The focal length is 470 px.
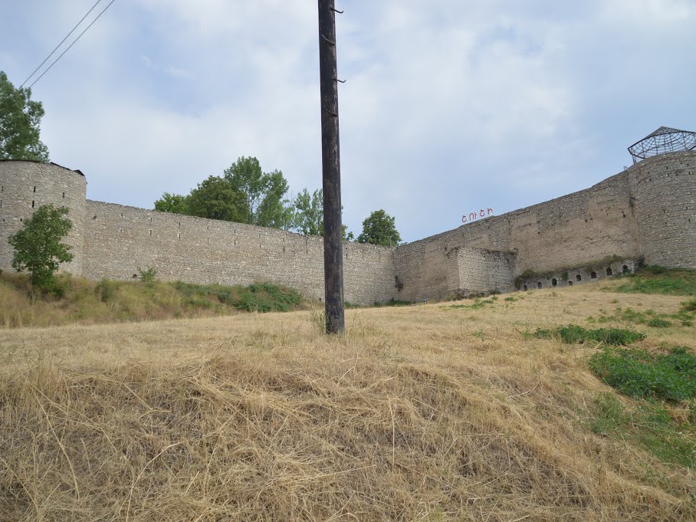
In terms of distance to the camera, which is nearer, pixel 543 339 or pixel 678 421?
pixel 678 421

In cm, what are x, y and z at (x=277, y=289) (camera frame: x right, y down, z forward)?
(-387, 155, 2571)

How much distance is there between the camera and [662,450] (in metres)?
3.93

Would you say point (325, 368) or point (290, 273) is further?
point (290, 273)

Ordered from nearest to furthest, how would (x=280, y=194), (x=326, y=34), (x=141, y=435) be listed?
(x=141, y=435) → (x=326, y=34) → (x=280, y=194)

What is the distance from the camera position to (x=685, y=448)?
4032 millimetres

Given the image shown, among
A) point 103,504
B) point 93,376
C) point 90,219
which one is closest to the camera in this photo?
point 103,504

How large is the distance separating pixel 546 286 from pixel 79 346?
2491 cm

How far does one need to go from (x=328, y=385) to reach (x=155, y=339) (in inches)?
150

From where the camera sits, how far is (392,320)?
11877mm

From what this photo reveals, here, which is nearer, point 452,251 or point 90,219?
point 90,219

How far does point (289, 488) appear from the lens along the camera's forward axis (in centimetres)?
285

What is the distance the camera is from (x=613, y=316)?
12.3 meters

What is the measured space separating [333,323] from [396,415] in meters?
2.91

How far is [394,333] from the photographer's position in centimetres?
791

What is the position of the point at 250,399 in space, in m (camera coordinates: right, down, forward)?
(-0.77, 1.09, 3.71)

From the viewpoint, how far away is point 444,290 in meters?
27.7

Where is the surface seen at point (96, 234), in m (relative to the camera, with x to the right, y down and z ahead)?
(-11.06, -1.18, 20.77)

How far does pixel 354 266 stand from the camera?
99.6ft

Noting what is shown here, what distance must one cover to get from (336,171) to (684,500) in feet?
17.8

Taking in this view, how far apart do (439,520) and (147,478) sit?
1.78 metres

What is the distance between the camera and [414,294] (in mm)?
30570

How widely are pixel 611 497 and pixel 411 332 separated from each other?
514 centimetres
